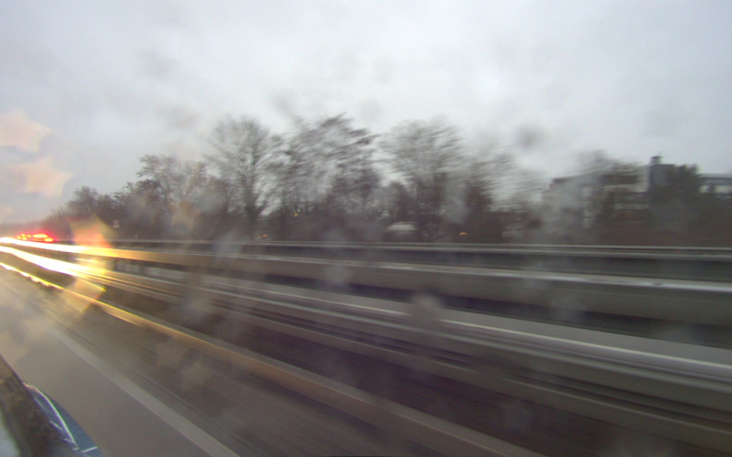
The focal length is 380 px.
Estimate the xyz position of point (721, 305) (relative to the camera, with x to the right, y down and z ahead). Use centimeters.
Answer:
(180, 38, 189)

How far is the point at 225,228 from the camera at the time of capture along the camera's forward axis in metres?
39.2

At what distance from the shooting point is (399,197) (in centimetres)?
2403

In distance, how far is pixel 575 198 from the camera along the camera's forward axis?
113ft

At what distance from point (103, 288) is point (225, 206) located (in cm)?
3056

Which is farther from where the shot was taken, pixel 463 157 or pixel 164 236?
pixel 164 236

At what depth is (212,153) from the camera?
104 feet

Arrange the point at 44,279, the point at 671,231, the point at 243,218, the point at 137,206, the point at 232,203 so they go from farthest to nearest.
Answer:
the point at 137,206 > the point at 243,218 > the point at 232,203 > the point at 671,231 > the point at 44,279

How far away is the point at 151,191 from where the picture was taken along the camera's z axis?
148ft

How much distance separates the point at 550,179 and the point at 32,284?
22.8 m

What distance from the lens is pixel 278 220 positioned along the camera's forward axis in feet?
110

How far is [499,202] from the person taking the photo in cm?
2098

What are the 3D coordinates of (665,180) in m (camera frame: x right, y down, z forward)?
(53.48, -8.01, 66.71)

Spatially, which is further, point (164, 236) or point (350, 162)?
point (164, 236)

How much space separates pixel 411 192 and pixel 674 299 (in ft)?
72.2

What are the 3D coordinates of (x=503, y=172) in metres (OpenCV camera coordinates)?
(8.18, -3.05, 21.76)

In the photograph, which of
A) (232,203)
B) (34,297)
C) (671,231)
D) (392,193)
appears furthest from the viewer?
(232,203)

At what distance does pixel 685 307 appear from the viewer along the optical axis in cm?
196

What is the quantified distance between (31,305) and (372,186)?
21636mm

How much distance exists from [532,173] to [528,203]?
63.2 inches

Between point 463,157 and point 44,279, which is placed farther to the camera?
point 463,157

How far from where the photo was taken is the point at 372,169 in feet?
97.9

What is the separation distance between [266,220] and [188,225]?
76.1 ft
